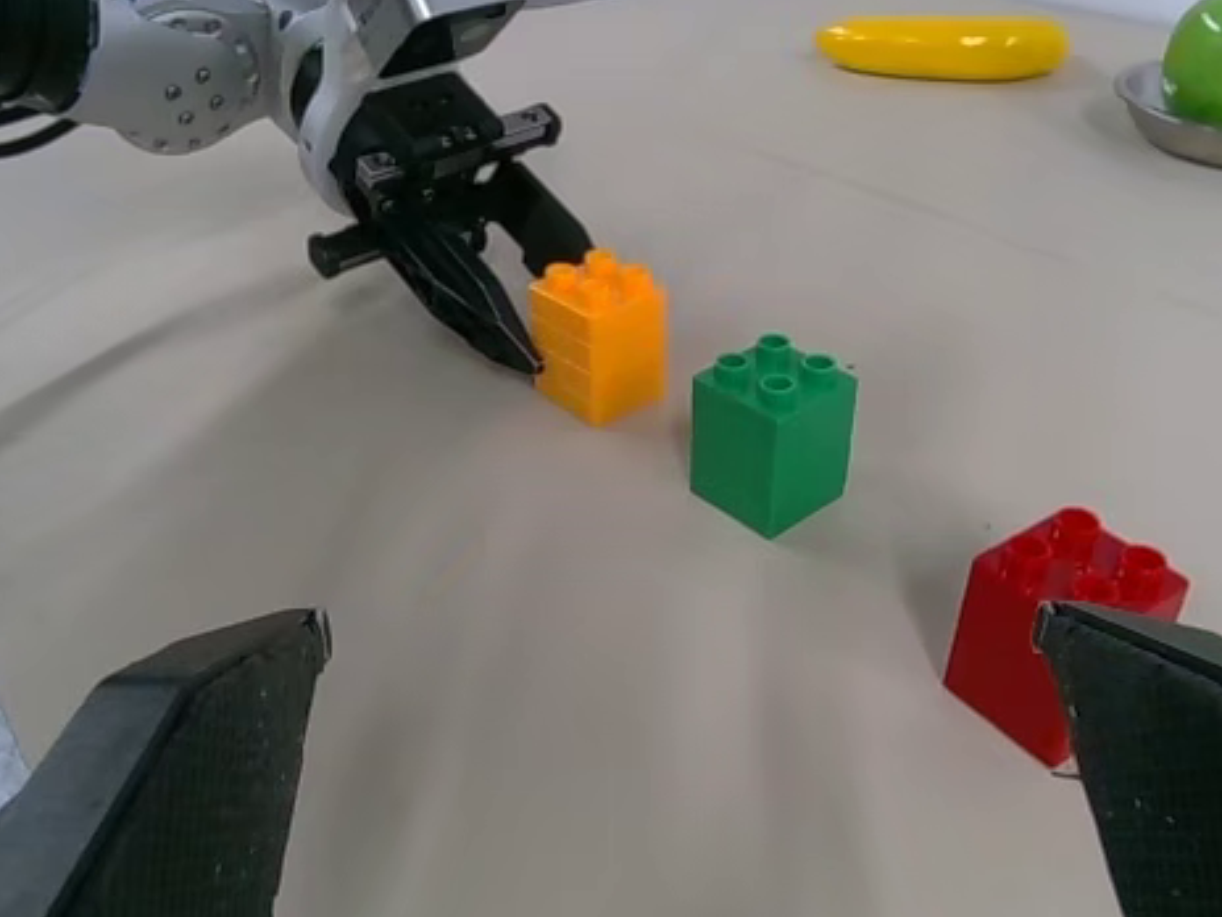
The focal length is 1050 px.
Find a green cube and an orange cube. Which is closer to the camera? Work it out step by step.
Green cube: at (772, 407), depth ≈ 26.4 cm
Orange cube: at (596, 309), depth ≈ 30.8 cm
Compare the depths: 26.4 < 30.8
Closer: green cube
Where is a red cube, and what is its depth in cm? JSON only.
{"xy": [1065, 557], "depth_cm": 21.7}
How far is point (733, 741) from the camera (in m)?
0.231
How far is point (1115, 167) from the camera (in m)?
0.493
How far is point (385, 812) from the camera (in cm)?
21.9
